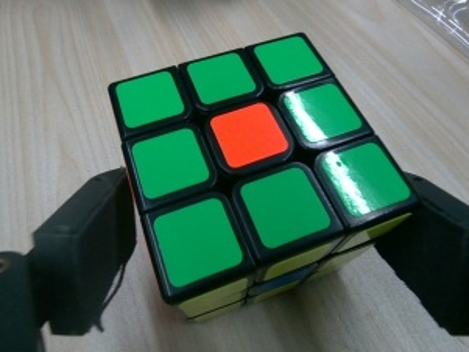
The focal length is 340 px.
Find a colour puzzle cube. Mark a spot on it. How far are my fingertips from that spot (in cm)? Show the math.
Where the fingertips would meet: pixel (250, 184), depth ≈ 11.2 cm
Colour puzzle cube: pixel (271, 187), depth ≈ 7.2 cm
Ahead = object depth - fingertip depth = 7.2 - 11.2 = -4.0 cm
Right of the fingertips ≈ 0.1 cm
Down from the fingertips ≈ -0.2 cm
Total distance = sqrt(ahead^2 + right^2 + down^2) = sqrt((-4.0)^2 + 0.1^2 + (-0.2)^2) = 4.0 cm
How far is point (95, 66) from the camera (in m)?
0.169
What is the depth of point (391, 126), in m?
0.147
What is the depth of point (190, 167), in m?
0.075
